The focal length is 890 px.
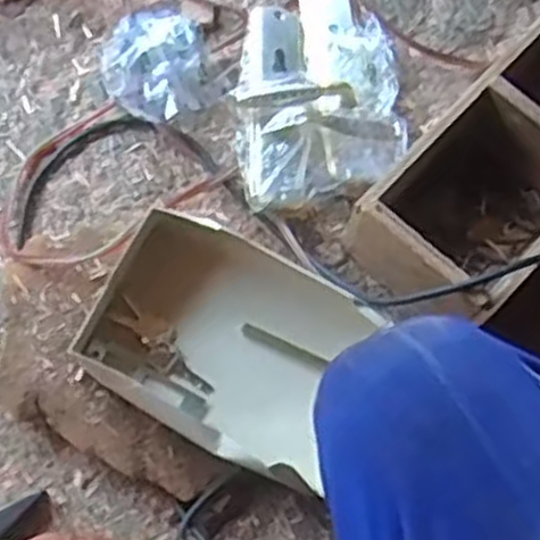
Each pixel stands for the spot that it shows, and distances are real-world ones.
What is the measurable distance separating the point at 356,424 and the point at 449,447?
0.152 feet

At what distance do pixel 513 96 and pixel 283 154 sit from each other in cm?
18.1

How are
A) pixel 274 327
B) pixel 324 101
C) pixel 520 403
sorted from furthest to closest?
pixel 324 101, pixel 274 327, pixel 520 403

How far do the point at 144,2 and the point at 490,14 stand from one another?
0.315 metres

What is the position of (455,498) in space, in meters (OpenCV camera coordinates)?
(0.087, 0.108, 0.424)

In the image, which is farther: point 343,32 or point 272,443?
point 343,32

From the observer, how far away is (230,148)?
0.764m

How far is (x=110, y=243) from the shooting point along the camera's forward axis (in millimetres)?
688

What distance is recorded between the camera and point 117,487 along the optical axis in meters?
0.687

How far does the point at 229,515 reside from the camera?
2.247ft

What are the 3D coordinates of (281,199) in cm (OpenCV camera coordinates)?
(0.9, -5.7, 71.9)

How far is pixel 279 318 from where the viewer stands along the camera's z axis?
0.684 metres

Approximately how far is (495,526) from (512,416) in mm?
53

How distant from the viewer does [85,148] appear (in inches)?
30.12

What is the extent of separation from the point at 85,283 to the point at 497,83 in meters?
0.350

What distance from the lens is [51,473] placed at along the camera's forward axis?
2.251 feet

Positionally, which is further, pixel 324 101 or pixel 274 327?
pixel 324 101

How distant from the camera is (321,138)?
2.477ft

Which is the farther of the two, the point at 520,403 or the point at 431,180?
the point at 431,180

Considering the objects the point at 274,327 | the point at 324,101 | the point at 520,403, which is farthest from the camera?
the point at 324,101

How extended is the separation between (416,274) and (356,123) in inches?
5.57

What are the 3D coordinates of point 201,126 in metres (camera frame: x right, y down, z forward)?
(-0.060, -0.125, 0.775)

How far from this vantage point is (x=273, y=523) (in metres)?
0.688
